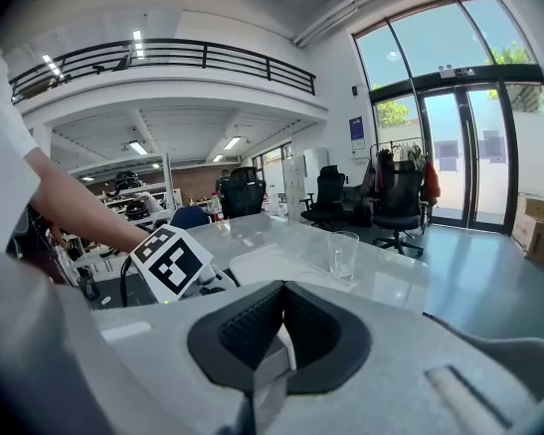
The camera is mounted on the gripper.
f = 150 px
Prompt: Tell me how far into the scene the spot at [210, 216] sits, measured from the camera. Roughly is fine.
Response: Roughly 171 cm

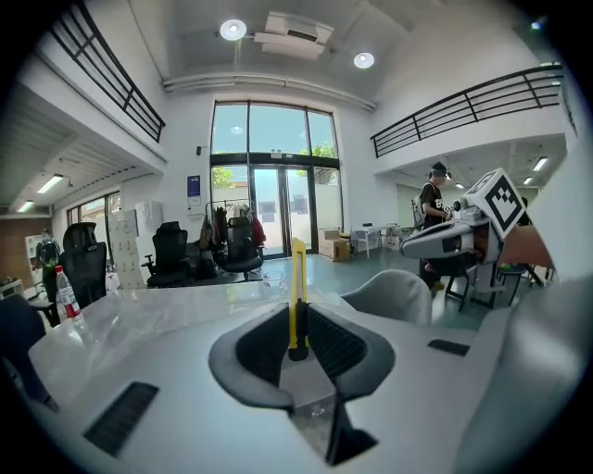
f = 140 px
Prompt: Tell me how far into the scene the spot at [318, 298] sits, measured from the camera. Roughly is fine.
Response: Roughly 35 cm

